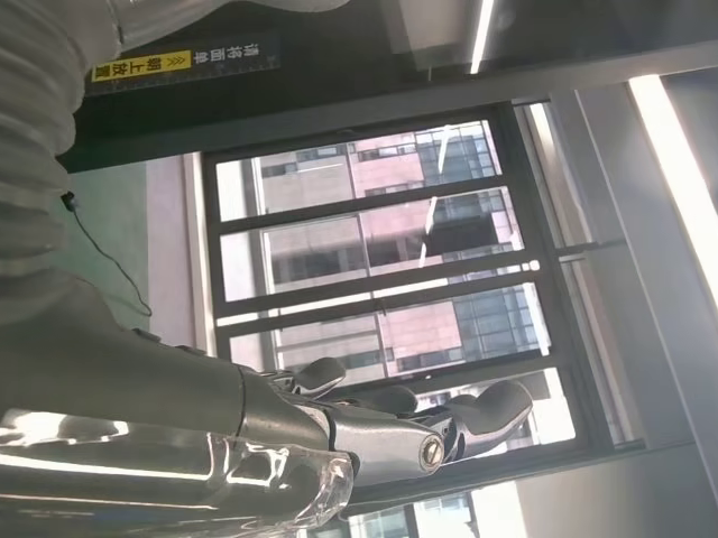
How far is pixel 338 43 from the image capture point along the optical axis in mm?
448

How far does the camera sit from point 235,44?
0.457m

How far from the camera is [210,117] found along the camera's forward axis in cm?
44.2

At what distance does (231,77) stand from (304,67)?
67mm

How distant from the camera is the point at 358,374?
2.420 metres

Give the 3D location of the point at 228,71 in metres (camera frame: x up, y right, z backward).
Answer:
(0.180, -0.118, -0.451)

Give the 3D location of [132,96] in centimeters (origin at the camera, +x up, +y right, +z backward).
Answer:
(15.4, -20.1, -44.9)

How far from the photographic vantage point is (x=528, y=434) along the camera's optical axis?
7.302 ft

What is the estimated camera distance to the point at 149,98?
1.472ft

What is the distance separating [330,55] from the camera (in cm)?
44.6

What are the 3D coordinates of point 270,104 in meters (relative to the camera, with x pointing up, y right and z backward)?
(0.147, -0.078, -0.441)

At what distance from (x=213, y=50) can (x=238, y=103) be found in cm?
6.0

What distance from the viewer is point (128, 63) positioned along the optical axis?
458 mm

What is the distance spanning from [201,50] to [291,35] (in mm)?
84

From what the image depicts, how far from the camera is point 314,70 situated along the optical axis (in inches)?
17.52
